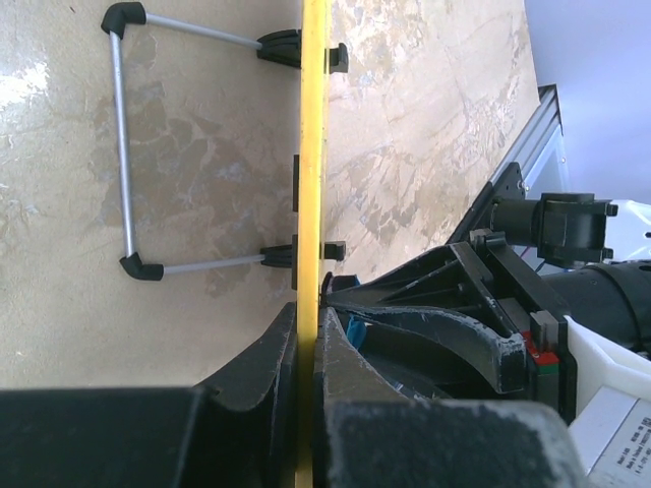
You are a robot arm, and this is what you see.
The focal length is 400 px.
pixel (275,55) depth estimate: 28.4 centimetres
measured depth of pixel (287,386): 7.6 centimetres
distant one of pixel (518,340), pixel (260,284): Pixel (260,284)
